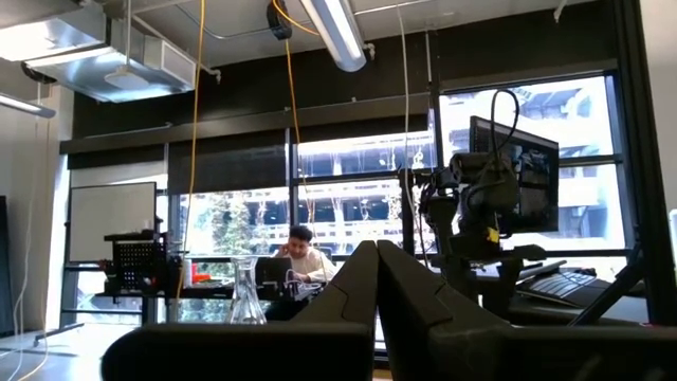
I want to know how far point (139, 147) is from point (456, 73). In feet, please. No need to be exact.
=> 11 ft
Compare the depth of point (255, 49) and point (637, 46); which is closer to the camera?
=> Point (637, 46)
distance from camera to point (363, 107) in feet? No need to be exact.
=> 11 ft
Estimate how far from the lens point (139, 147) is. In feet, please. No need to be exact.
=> 12 ft
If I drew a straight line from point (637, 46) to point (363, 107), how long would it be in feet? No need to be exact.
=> 9 ft
